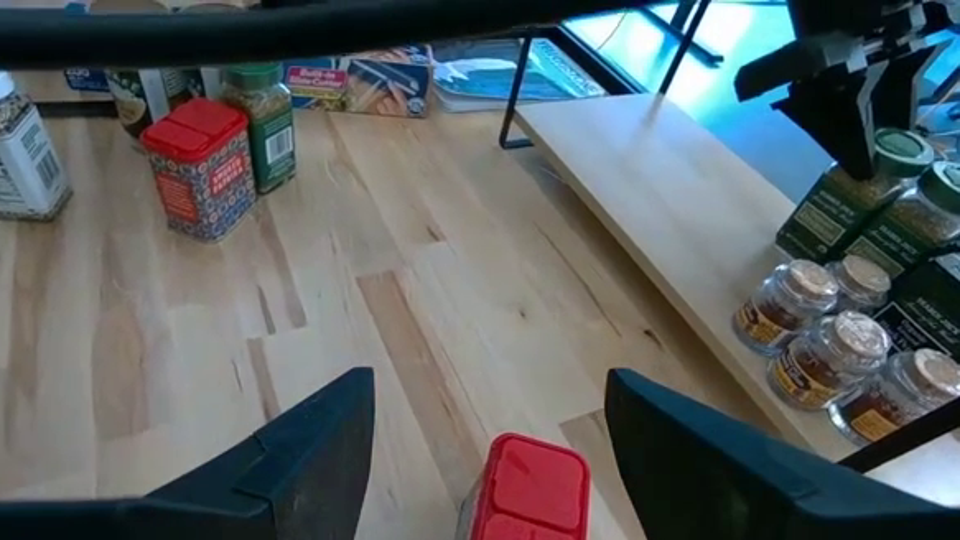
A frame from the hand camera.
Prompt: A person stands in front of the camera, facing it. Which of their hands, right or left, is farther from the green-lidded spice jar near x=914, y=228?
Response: right

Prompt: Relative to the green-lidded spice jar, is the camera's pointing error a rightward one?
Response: no

